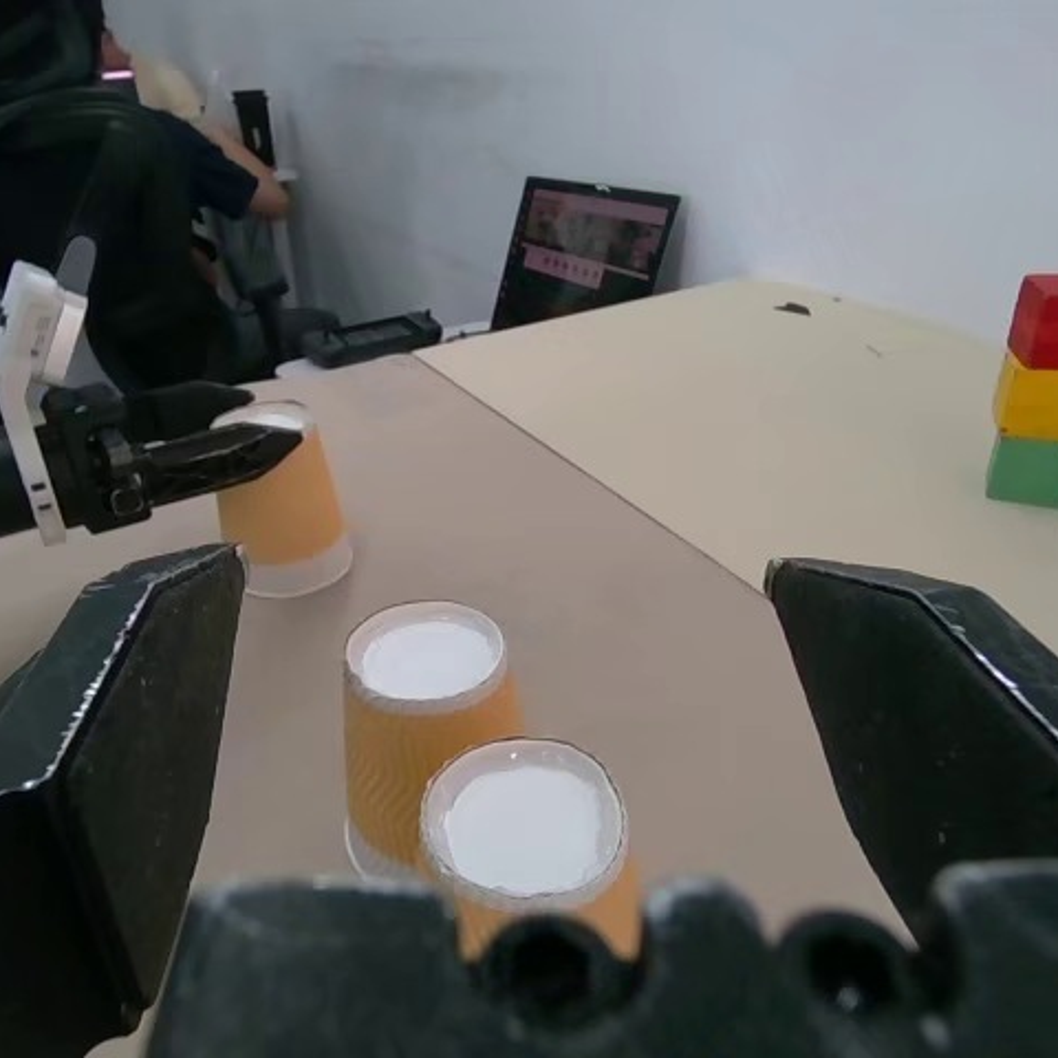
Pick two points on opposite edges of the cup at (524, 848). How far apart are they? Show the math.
True size ≈ 4.8 cm
Endpoints: (422, 848), (627, 848)
Size in the image = 627 - 422 = 205 px
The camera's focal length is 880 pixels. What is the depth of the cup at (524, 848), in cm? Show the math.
Depth = focal length × true size / size in the image = 880 × 4.8 / 205 = 20.6 cm
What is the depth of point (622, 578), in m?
0.439
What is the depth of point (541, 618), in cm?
41.5
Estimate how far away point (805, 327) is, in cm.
74.3
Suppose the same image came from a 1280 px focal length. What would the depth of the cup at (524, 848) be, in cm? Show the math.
Depth = focal length × true size / size in the image = 1280 × 4.8 / 205 = 30.0 cm
